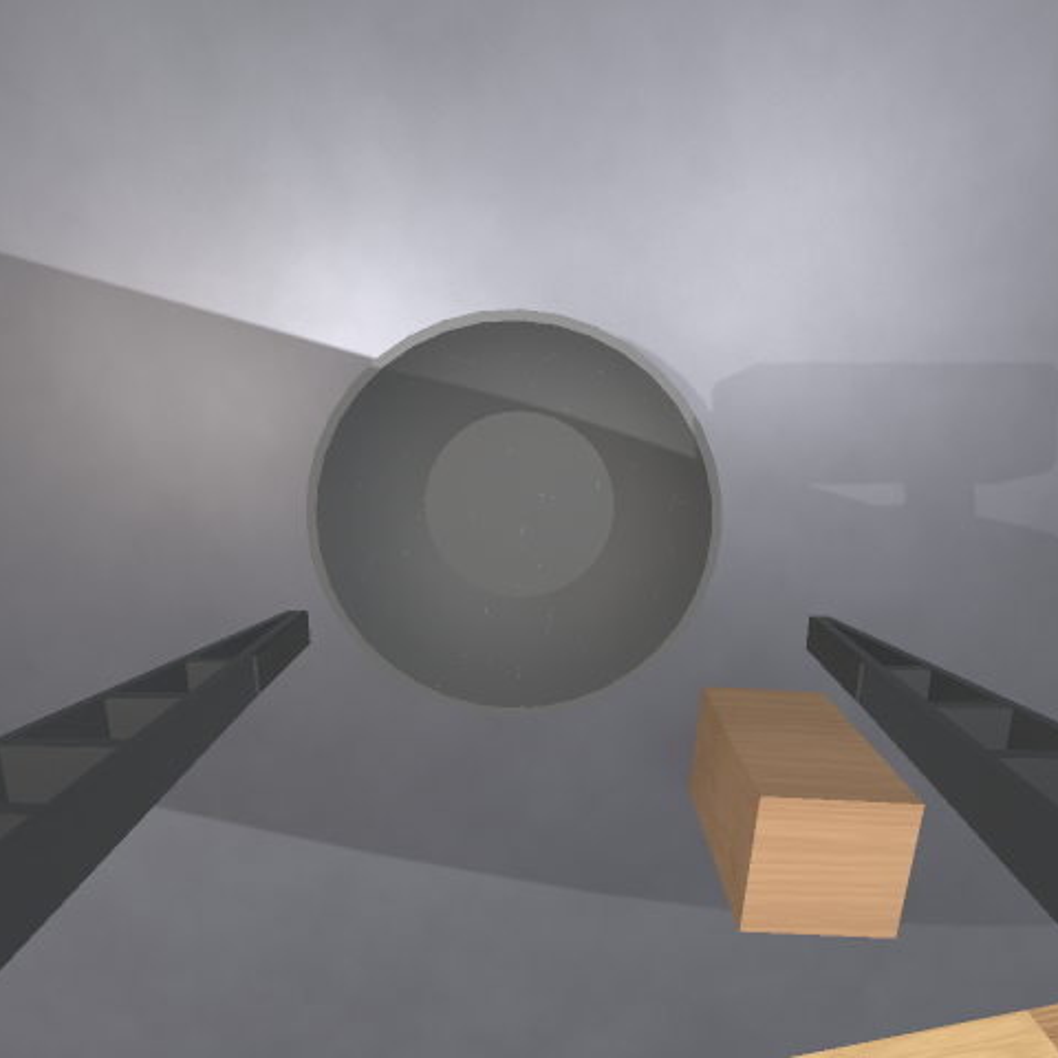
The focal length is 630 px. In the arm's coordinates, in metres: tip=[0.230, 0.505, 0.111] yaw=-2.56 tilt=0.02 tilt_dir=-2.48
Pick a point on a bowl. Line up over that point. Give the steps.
Bowl: at (514, 512)
Spot straight below the gripper: (553, 532)
Offset right in the image ≈ -0.014 m
Offset up in the image ≈ 0.007 m
Image right, in the arm's axes = (cos(yaw), sin(yaw)) = (cos(-2.56), sin(-2.56)) = (-0.836, -0.549)
Image up, in the arm's axes = (-sin(yaw), cos(yaw)) = (0.549, -0.836)
Move = offset right · image right + offset up · image up = -0.014 · (-0.836, -0.549) + 0.007 · (0.549, -0.836) = (0.016, 0.002) m
Goal = tip + move = (0.230, 0.505) + (0.016, 0.002) = (0.246, 0.507) m
Length of the move = √(0.016² + 0.002²) = 0.016 m
Lined up to begin with (within 0.02 m)? 0.016 < 0.02, so yes
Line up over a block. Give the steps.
Block: at (801, 814)
Spot straight below the gripper: (553, 532)
Offset right in the image ≈ 0.069 m
Offset up in the image ≈ -0.067 m
Image right, in the arm's axes = (cos(yaw), sin(yaw)) = (cos(-2.56), sin(-2.56)) = (-0.836, -0.549)
Image up, in the arm's axes = (-sin(yaw), cos(yaw)) = (0.549, -0.836)
Move = offset right · image right + offset up · image up = 0.069 · (-0.836, -0.549) + (-0.067) · (0.549, -0.836) = (-0.094, 0.018) m
Goal = tip + move = (0.230, 0.505) + (-0.094, 0.018) = (0.136, 0.523) m
Length of the move = √((-0.094)² + 0.018²) = 0.096 m
Lined up to begin with (within 0.02 m)? 0.096 ≥ 0.02, so no
